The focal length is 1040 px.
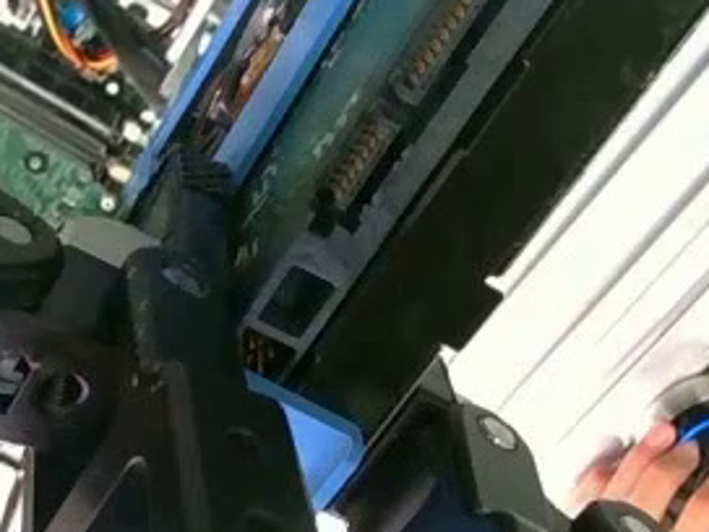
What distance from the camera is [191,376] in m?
0.10

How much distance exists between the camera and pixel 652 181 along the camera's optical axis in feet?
1.70

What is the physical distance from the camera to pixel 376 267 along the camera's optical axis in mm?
126

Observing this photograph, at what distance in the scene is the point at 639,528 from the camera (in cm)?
12.8

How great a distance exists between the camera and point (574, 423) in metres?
0.58

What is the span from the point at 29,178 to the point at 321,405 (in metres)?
0.38

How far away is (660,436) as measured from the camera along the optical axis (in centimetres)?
55.2

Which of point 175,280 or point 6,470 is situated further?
point 6,470

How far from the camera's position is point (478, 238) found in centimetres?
12.5

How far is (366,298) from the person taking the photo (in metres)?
0.13

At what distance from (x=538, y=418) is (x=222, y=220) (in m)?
0.46

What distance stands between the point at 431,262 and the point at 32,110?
37.3 centimetres

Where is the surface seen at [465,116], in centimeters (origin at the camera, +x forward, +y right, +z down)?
(11.9, 1.2, -1.7)

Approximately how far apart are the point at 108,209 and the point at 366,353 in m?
0.38

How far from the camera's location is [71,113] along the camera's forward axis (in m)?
0.46

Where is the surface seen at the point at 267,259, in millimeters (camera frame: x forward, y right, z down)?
(129, -11, -1)

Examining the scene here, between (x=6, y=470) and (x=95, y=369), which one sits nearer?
(x=95, y=369)

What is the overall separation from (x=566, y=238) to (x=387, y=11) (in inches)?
16.20

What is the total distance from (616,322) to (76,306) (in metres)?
0.47

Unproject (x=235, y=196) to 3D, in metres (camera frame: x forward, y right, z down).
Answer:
(0.152, -0.018, -0.010)
